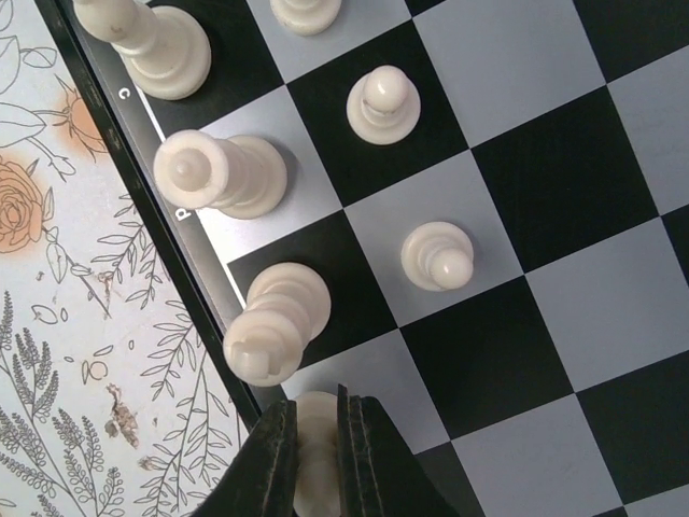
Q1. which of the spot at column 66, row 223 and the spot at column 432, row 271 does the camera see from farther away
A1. The spot at column 66, row 223

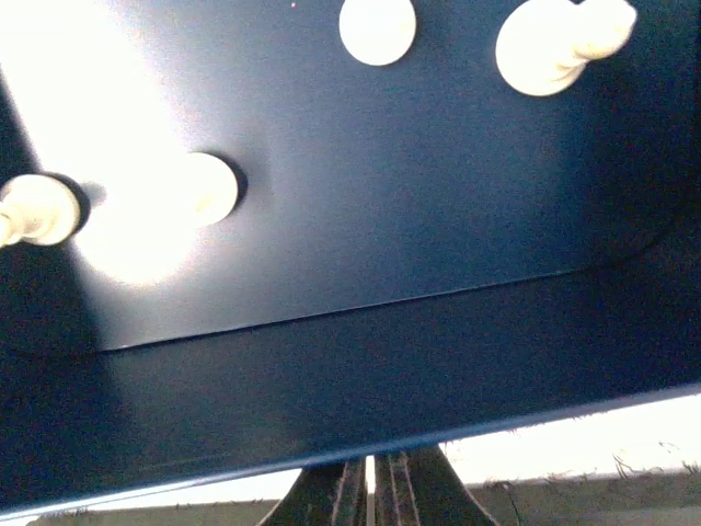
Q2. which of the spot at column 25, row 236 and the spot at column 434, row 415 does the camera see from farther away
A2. The spot at column 25, row 236

